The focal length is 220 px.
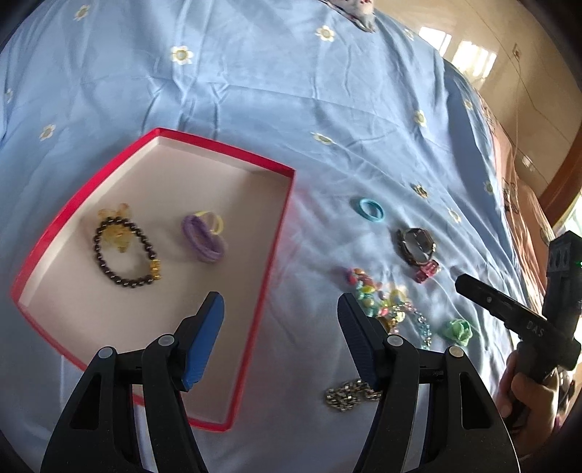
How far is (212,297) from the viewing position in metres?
0.11

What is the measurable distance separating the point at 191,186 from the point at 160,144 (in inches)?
4.15

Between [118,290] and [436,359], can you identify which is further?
[118,290]

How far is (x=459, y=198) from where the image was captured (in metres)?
0.48

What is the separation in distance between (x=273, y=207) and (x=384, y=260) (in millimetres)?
151

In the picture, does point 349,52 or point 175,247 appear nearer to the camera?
point 175,247

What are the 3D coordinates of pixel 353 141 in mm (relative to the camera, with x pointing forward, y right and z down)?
(410, 149, -199)

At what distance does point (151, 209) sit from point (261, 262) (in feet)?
0.43

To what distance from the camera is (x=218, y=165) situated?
282mm

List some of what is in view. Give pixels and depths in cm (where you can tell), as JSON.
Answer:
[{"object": "purple tie", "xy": [202, 241]}, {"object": "red box", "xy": [276, 251]}, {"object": "yellow clip", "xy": [116, 229], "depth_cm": 15.8}, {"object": "dark bead bracelet", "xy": [125, 254]}, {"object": "yellow tie", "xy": [215, 221]}, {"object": "bedsheet", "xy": [291, 91], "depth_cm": 39.4}]

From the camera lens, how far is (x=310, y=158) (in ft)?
1.04

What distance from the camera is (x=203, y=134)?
0.31 metres

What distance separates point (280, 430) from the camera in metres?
0.12

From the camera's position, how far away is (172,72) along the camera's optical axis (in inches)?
11.53

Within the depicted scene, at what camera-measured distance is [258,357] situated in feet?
0.52

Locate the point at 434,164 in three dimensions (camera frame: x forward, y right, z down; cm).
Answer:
(48.3, 42.0, -20.4)

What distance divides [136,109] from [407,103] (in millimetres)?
629

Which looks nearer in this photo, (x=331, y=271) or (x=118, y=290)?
(x=118, y=290)
